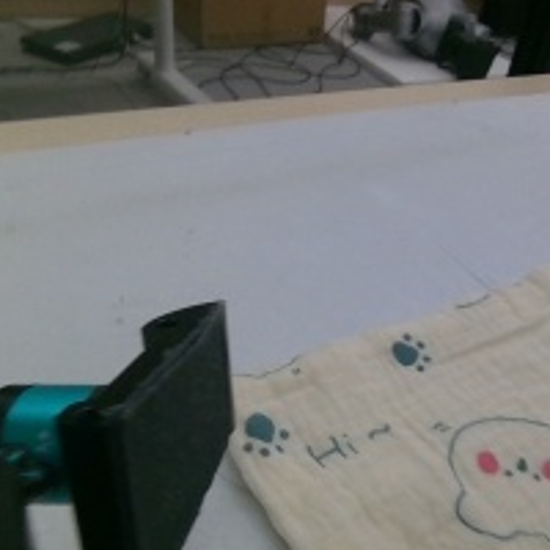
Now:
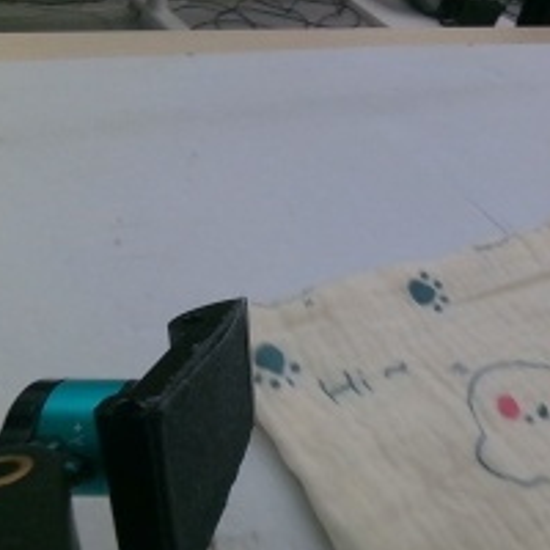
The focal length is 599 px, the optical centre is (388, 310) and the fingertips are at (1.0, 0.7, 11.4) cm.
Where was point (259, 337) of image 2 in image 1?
[250, 405]
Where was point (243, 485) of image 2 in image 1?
out of view
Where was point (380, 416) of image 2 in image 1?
[365, 478]
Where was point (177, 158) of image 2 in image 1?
[175, 235]
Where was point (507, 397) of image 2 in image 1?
[487, 453]
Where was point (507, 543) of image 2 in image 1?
out of view
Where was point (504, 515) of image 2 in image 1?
out of view
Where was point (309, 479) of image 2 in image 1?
[296, 543]
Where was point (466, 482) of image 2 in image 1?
[446, 539]
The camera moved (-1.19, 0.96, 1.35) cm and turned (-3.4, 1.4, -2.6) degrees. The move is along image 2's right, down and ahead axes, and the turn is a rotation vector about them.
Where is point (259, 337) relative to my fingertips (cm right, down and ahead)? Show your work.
In image 1: (250, 405)
Lens distortion: small
Corrected for the turn = (250, 405) rotated by (3.4, -1.4, 2.6) degrees = (232, 363)
Shift in x = 232 - 259 = -27 px
Pixels from centre = 232 - 388 = -156 px
Depth = (focal length * move right - pixels from centre * move ahead) / shift = (599 * (-1.19) - (-156) * 1.35) / (-27) = (-712.81 - (-210.6)) / (-27) = -502.21 / (-27) = 18.6 cm
Right of the camera = (x - centre x) * depth / focal length = (259 - 388) * 18.6 / 599 = -4.0 cm
Down from the camera = (y - centre y) * depth / focal length = (337 - 310) * 18.6 / 599 = 0.8 cm
Offset = (right, down, depth) - fingertips = (-4.0, 0.8, 18.6) - (1.0, 0.7, 11.4) = (-5.0, 0.1, 7.2) cm
Between the fingers? no
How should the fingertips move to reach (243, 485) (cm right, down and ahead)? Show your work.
In image 1: out of view, so can't triangulate
Depth by eye: about 15.1 cm
Right of the camera = (x - centre x) * depth / focal length = (243 - 388) * 15.1 / 599 = -3.7 cm
Down from the camera = (y - centre y) * depth / focal length = (485 - 310) * 15.1 / 599 = 4.4 cm
Offset = (right, down, depth) - fingertips = (-3.7, 4.4, 15.1) - (1.0, 0.7, 11.4) = (-4.7, 3.7, 3.7) cm
Between the fingers? no
